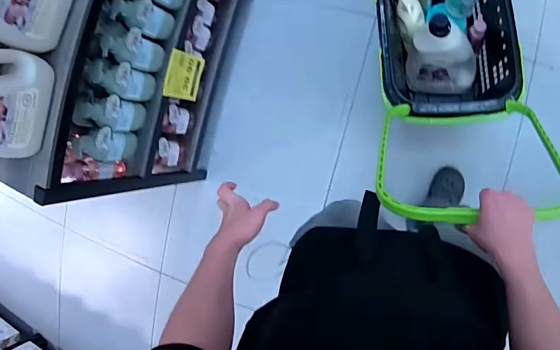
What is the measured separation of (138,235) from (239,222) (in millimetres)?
1335

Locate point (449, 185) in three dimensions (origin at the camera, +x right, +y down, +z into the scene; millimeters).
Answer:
(576, 37, 1384)

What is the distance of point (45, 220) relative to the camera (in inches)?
80.37

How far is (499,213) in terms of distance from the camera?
1.764 ft

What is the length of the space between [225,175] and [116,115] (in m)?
0.64

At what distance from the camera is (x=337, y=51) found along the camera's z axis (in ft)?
5.22

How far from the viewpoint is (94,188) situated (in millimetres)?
1154

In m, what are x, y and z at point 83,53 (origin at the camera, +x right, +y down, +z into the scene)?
(-0.448, -0.269, 0.870)

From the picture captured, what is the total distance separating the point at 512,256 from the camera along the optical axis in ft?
1.59

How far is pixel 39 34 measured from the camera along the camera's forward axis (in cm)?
74.9

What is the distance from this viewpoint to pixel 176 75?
1.24 meters

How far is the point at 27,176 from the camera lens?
0.89 metres

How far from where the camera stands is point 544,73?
1331 mm

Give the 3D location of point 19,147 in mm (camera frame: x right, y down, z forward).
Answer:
(-556, -57, 786)
